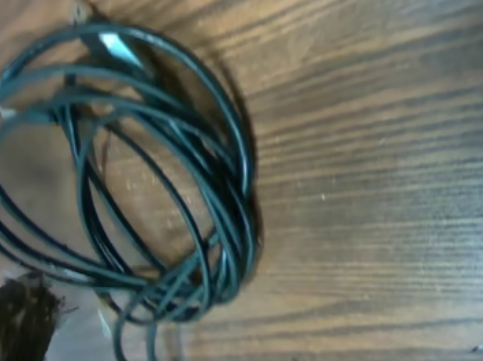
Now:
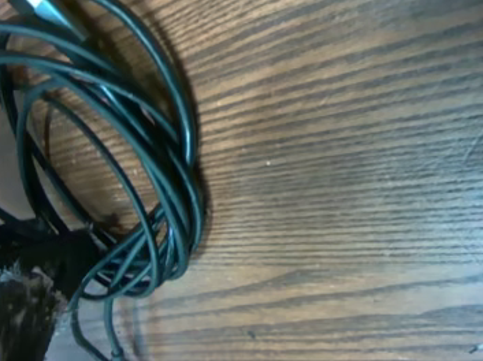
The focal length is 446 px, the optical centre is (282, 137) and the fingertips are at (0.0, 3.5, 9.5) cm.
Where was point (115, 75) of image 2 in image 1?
[177, 109]
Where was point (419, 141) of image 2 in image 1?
[475, 182]
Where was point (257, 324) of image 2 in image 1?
[302, 352]
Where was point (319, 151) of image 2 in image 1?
[375, 187]
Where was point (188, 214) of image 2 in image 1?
[241, 240]
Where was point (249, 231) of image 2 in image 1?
[300, 261]
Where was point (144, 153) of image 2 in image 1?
[203, 181]
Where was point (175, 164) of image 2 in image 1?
[232, 194]
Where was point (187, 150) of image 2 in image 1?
[244, 181]
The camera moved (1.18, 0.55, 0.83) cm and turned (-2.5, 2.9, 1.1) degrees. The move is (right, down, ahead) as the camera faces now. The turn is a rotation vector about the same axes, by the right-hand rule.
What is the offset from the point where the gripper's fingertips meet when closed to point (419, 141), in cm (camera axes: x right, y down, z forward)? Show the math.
In image 1: (475, 182)
Lens distortion: small
Corrected for the turn = (475, 182) rotated by (2.5, -2.9, -1.1) degrees = (449, 158)
Disparity in x = 449 - 419 = 30 px
Pixels from centre = 449 - 282 = 167 px
Depth = (focal length * move right - pixels from centre * move ahead) / disparity = (446 * 1.18 - 167 * 0.83) / 30 = (526.28 - 138.61) / 30 = 387.67 / 30 = 12.9 cm
Right of the camera = (x - centre x) * depth / focal length = (419 - 282) * 12.9 / 446 = 4.0 cm
Down from the camera = (y - centre y) * depth / focal length = (141 - 137) * 12.9 / 446 = 0.1 cm
Offset = (right, down, depth) - fingertips = (4.0, 0.1, 12.9) - (0.0, 3.5, 9.5) = (4.0, -3.4, 3.4) cm
Would closing now pinch that exact spot? no
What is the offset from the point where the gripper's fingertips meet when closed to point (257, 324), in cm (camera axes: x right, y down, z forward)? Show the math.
In image 1: (302, 352)
Lens distortion: small
Corrected for the turn = (302, 352) rotated by (2.5, -2.9, -1.1) degrees = (283, 328)
Disparity in x = 283 - 257 = 26 px
Pixels from centre = 283 - 282 = 1 px
Depth = (focal length * move right - pixels from centre * move ahead) / disparity = (446 * 1.18 - 1 * 0.83) / 26 = (526.28 - 0.83) / 26 = 525.45 / 26 = 20.2 cm
Right of the camera = (x - centre x) * depth / focal length = (257 - 282) * 20.2 / 446 = -1.1 cm
Down from the camera = (y - centre y) * depth / focal length = (324 - 137) * 20.2 / 446 = 8.5 cm
Offset = (right, down, depth) - fingertips = (-1.1, 8.5, 20.2) - (0.0, 3.5, 9.5) = (-1.1, 5.0, 10.7) cm
Would closing now pinch that exact spot? no
